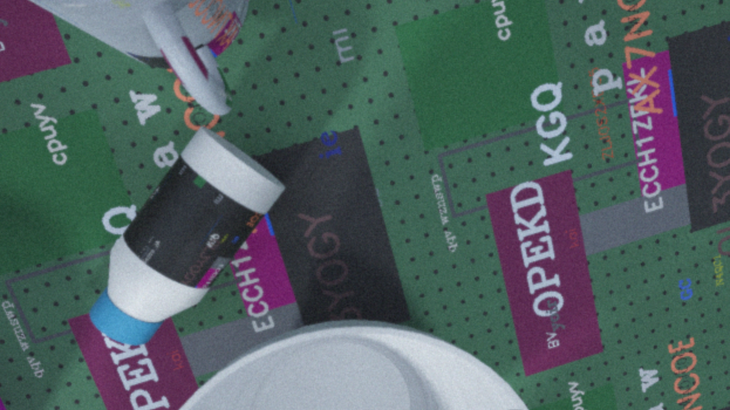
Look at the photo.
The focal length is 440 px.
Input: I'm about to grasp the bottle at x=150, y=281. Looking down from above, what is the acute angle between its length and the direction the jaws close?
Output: 51°.
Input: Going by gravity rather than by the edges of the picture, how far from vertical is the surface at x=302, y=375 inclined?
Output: 90°.
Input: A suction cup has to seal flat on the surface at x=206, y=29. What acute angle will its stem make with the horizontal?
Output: 0°.
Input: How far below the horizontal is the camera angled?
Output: 81°.
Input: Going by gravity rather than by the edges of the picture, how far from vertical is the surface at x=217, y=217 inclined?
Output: 70°.
